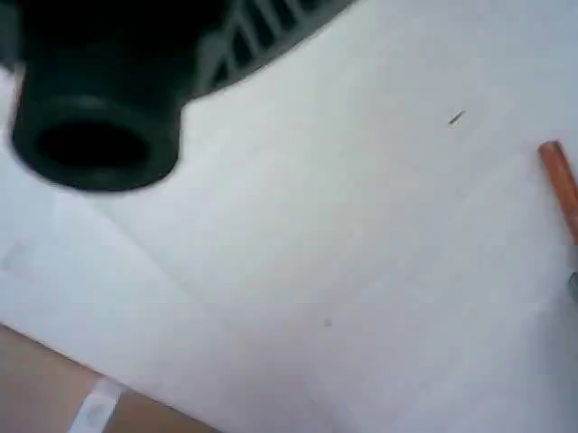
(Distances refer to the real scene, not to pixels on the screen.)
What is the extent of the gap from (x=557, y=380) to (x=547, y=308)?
59mm

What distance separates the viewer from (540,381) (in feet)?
1.114

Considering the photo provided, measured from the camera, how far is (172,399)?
301 millimetres

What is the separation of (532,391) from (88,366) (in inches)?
13.82

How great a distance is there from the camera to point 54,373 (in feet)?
0.969

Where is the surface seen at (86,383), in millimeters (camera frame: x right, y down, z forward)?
(-154, 121, 297)

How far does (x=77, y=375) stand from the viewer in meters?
0.297

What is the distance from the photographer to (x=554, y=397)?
338mm

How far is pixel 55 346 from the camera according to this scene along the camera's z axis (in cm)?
30.1

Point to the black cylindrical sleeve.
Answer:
(95, 136)

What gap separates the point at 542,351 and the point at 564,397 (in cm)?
4.1

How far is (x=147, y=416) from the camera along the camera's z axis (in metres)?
0.296

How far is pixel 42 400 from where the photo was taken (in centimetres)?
29.0

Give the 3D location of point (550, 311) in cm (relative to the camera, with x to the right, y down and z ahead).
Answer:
(21.9, 8.3, 35.5)
